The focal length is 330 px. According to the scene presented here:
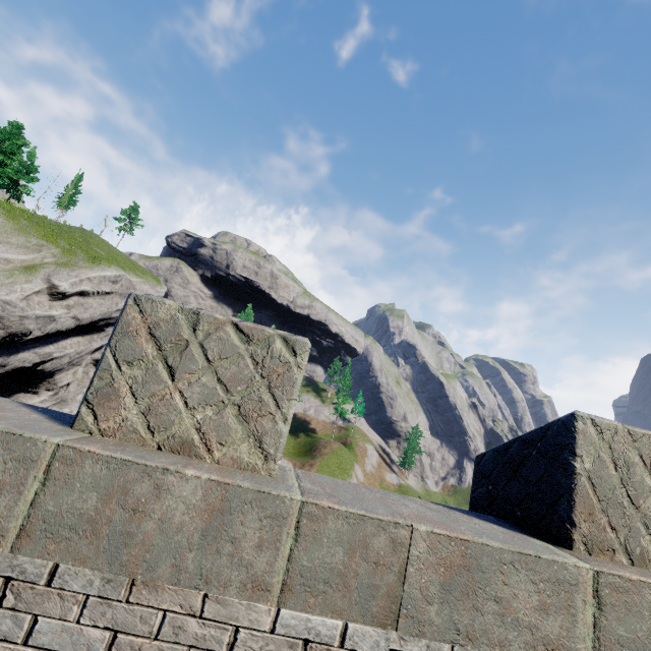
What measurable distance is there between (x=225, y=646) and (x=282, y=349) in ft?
5.37

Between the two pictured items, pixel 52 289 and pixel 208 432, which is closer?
pixel 208 432

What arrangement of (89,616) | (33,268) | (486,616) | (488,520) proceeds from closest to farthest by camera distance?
(89,616) < (486,616) < (488,520) < (33,268)

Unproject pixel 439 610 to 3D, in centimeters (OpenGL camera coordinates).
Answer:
(63, -158, -181)

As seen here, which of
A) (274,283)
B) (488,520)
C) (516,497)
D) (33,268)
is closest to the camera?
(488,520)

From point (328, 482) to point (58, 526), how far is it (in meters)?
1.62

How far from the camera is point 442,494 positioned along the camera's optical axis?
74.1 metres

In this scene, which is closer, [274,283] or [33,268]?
[33,268]

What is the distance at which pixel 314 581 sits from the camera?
176 cm

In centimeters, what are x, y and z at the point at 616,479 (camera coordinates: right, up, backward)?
(219, -116, -244)

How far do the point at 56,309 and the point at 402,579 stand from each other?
38977mm

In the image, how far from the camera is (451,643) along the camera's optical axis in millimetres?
1777

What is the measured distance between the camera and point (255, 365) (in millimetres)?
2330

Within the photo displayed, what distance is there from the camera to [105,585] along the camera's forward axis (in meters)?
1.64

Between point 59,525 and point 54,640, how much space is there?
508 millimetres

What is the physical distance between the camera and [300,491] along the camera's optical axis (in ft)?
6.57

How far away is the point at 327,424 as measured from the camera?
238 ft

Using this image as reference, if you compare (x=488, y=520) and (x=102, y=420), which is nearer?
(x=102, y=420)

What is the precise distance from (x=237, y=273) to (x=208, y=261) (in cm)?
756

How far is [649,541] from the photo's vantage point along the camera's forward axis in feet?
7.78

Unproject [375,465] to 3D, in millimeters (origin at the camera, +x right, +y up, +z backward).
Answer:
(10219, -28386, -66062)

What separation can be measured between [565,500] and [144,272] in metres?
50.1

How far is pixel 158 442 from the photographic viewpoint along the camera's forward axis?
2.12m
